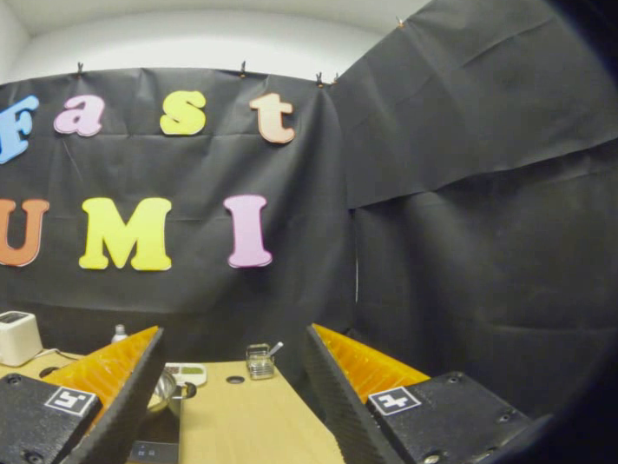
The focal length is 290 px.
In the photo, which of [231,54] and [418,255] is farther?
[231,54]

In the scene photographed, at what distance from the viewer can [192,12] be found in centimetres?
134.6

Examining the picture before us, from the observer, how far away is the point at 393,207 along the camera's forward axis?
3.184ft

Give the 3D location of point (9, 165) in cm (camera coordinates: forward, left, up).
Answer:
(63.9, 125.6, 33.0)

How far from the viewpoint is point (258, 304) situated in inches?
40.67

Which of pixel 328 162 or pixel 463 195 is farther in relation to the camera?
pixel 328 162

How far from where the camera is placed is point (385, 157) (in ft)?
3.229

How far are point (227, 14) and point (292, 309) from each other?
7.506 ft

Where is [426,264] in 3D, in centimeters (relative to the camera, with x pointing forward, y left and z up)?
(82.0, -37.6, -11.4)

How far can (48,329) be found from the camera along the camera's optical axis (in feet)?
2.212

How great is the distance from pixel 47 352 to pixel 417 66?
172.5 centimetres

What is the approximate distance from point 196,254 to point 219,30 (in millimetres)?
1694

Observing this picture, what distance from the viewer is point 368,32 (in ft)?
6.417

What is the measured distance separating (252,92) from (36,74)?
1.430m

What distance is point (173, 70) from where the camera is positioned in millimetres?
1044

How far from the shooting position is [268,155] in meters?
1.155

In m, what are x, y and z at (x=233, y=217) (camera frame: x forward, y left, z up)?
(1.050, 0.290, 0.062)

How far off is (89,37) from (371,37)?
7.604ft

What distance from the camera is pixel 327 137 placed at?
48.92 inches

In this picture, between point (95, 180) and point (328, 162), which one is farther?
point (328, 162)

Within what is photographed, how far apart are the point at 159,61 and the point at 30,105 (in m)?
0.751
